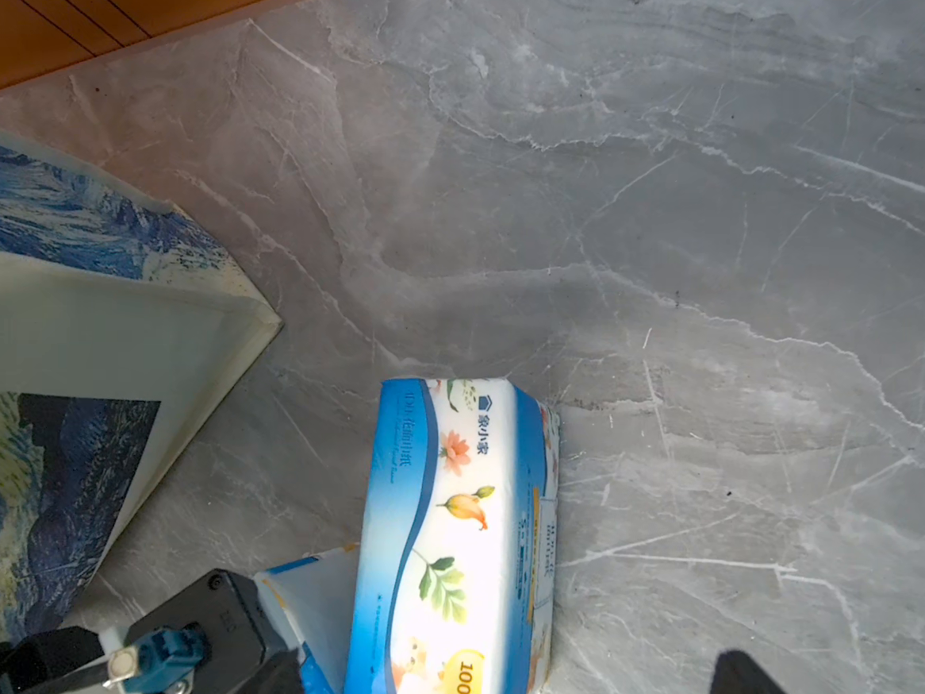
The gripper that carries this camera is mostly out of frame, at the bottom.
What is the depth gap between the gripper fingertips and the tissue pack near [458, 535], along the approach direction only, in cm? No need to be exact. 10cm
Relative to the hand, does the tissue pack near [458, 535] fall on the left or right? left
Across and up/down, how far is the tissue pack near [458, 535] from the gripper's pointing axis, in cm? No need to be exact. 2cm to the left, then 6cm down
